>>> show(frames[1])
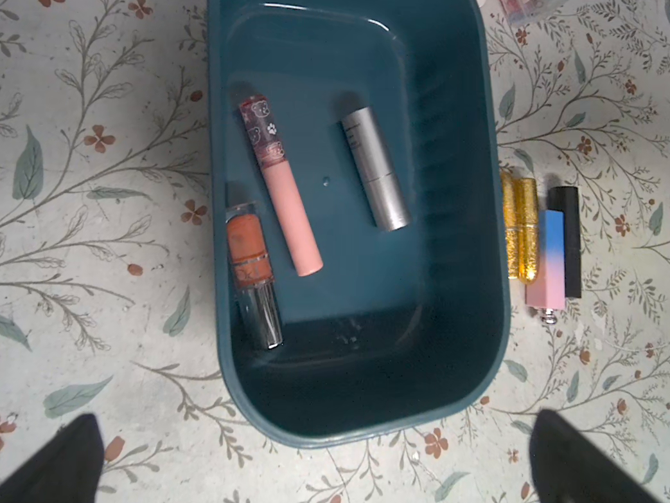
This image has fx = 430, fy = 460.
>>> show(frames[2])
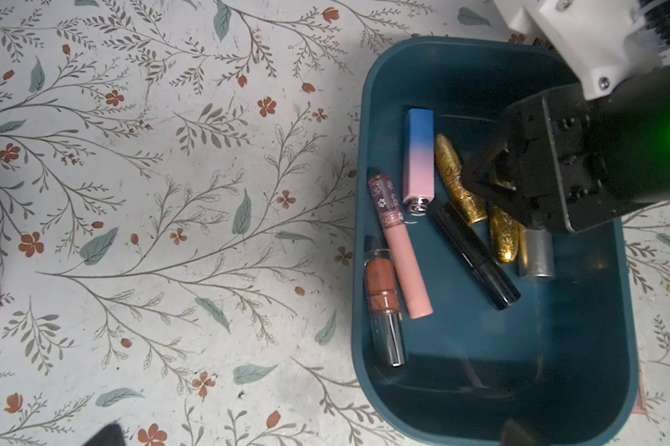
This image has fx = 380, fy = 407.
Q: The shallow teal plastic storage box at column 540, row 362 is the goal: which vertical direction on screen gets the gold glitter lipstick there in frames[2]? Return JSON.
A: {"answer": "down"}
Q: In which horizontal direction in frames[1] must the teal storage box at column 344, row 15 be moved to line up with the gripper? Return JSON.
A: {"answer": "left"}
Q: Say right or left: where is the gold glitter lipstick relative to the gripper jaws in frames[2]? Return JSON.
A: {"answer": "right"}
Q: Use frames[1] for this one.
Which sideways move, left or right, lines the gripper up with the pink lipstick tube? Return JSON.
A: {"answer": "left"}
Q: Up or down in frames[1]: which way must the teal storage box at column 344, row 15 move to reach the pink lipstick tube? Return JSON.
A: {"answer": "down"}
